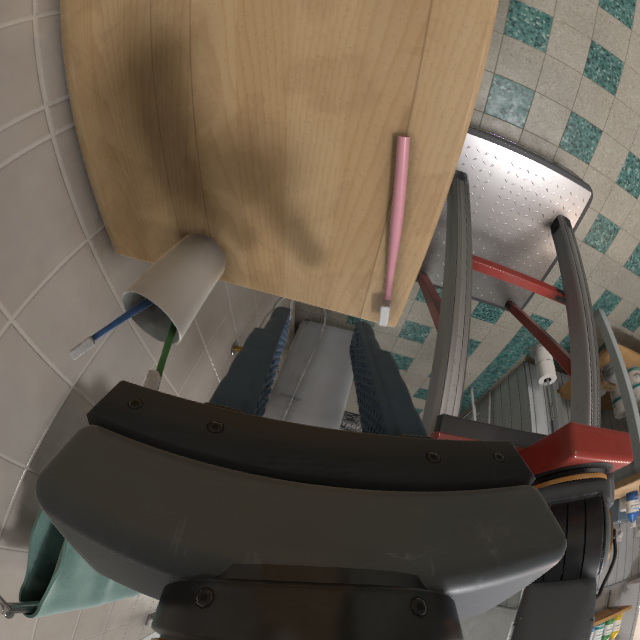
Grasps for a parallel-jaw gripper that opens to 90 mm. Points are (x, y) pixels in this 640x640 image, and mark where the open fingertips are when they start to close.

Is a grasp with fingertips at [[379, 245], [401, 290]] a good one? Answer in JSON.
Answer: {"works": false, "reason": "slips"}

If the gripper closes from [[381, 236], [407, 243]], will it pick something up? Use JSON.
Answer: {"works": true}

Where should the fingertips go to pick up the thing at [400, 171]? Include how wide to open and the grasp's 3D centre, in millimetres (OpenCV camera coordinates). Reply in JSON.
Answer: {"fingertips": [[376, 238], [412, 243]], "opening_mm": 30, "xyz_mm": [60, -64, 226]}

